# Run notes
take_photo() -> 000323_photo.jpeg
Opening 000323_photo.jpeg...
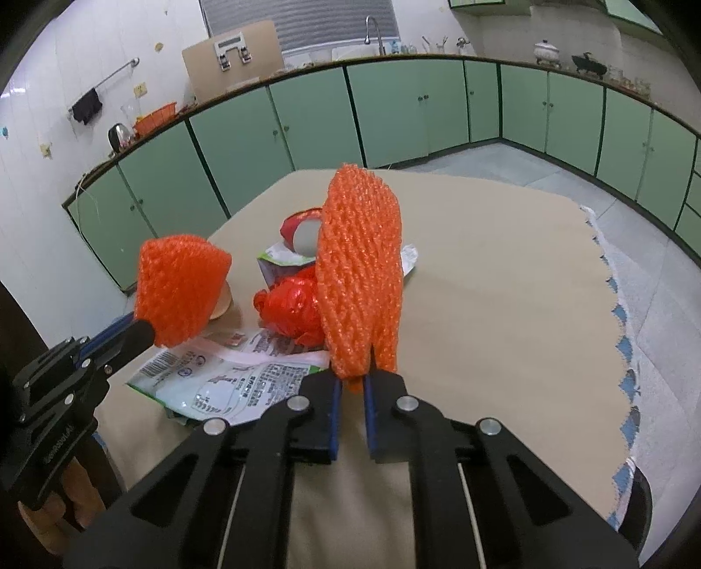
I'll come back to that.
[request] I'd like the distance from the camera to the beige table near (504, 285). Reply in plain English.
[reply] From where the picture was taken, the beige table near (504, 285) is about 21.5 cm away.
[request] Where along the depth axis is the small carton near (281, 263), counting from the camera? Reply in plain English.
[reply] The z-distance from the camera to the small carton near (281, 263) is 23.2 cm.
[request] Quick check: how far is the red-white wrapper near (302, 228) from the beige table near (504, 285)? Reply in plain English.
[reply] The beige table near (504, 285) lies at a distance from the red-white wrapper near (302, 228) of about 19.9 cm.
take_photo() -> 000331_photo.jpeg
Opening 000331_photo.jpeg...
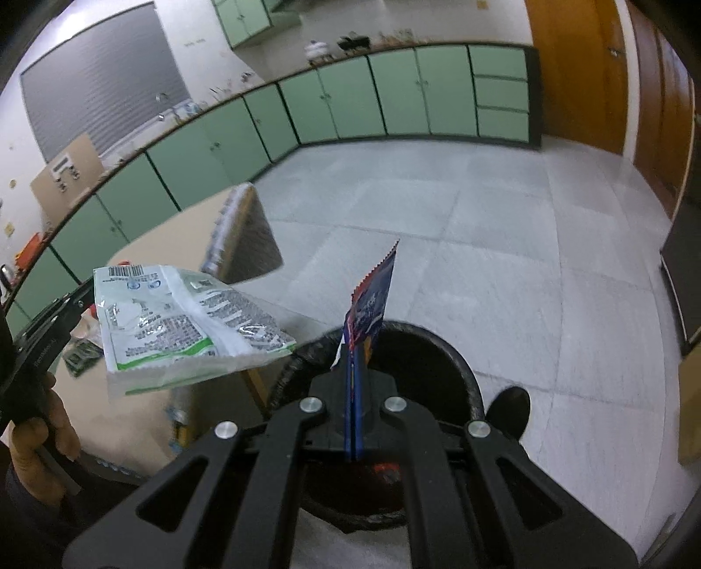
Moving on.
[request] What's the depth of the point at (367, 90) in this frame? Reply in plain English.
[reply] The estimated depth of the point at (367, 90) from the camera is 163.5 cm.
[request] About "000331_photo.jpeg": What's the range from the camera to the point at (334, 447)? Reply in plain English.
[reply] The point at (334, 447) has a depth from the camera of 6.6 cm.
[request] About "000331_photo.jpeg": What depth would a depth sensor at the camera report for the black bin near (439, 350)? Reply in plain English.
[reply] From the lens, the black bin near (439, 350) is about 39.7 cm away.
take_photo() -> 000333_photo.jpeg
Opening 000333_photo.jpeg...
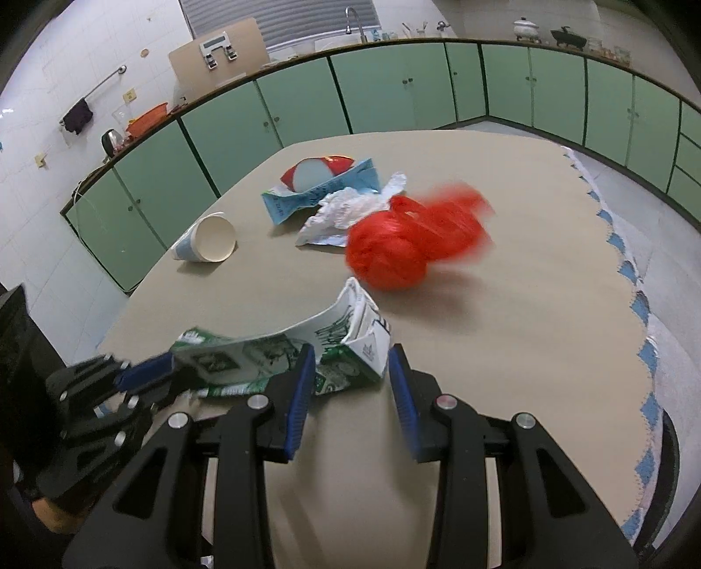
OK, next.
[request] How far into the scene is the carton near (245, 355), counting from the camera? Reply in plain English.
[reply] Along the camera's viewing axis, the carton near (245, 355) is 13.9 cm out.
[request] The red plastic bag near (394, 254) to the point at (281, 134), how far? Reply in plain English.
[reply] A string stretched from the red plastic bag near (394, 254) to the point at (281, 134) would measure 146.2 cm.
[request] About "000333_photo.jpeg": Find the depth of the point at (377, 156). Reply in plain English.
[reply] Along the camera's viewing axis, the point at (377, 156) is 35.6 cm out.
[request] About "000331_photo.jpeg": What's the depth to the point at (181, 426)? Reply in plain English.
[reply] The camera depth at the point at (181, 426) is 19.2 cm.
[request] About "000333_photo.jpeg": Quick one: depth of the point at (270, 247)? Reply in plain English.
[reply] Seen from the camera, the point at (270, 247) lies at a depth of 26.2 cm.
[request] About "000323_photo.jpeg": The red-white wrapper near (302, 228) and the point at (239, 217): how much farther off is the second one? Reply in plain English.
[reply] The camera's distance to the point at (239, 217) is greater than its distance to the red-white wrapper near (302, 228) by 16.1 cm.
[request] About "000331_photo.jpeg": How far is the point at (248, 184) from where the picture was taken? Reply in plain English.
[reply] The point at (248, 184) sits 53.7 cm from the camera.
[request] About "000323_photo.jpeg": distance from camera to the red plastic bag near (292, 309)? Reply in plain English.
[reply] The estimated depth of the red plastic bag near (292, 309) from the camera is 17.1 cm.
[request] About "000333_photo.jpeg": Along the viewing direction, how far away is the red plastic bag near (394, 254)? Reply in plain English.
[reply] The red plastic bag near (394, 254) appears at a camera distance of 14.9 cm.
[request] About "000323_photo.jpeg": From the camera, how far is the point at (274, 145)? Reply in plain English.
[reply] The estimated depth of the point at (274, 145) from the camera is 125.6 cm.
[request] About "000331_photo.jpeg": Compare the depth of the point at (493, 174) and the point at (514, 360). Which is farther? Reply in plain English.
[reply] Between the point at (493, 174) and the point at (514, 360), the more distant from the lens is the point at (493, 174).
